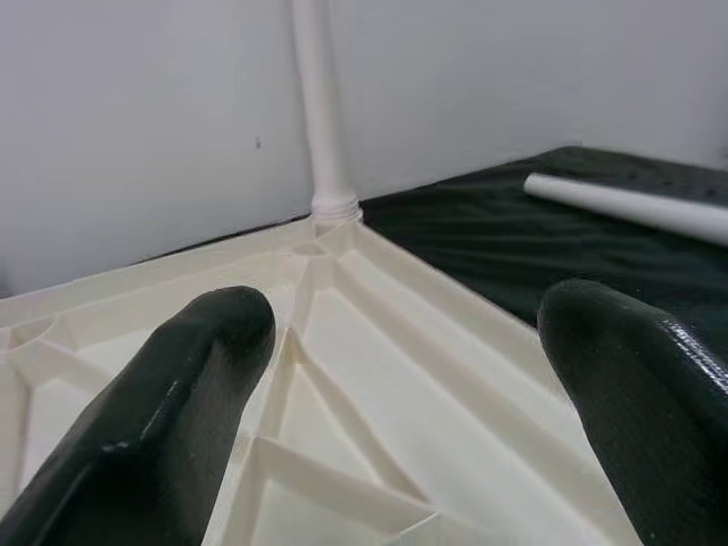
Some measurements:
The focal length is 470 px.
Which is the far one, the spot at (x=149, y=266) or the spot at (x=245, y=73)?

the spot at (x=245, y=73)

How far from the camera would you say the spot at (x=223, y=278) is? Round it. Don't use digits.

forty centimetres

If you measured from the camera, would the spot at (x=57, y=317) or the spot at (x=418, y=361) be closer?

the spot at (x=418, y=361)

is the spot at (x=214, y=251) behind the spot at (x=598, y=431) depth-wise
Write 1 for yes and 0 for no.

1

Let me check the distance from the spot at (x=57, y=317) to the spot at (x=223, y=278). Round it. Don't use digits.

twelve centimetres

